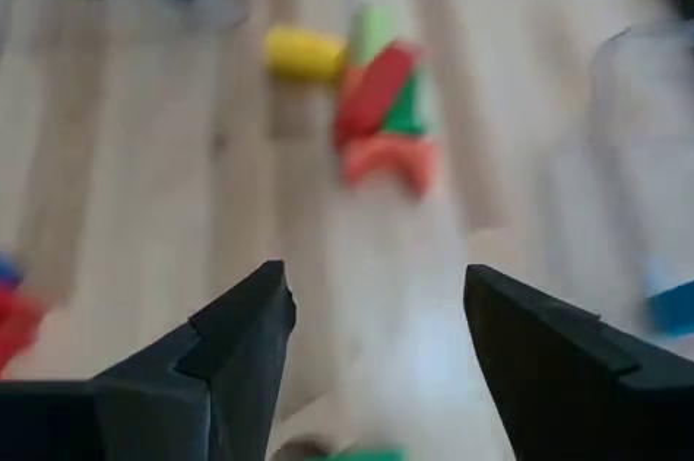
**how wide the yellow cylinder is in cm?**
4

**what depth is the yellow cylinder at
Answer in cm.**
36

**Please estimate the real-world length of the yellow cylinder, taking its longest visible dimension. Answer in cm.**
6

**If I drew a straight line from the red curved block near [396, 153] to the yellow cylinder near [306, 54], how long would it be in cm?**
11

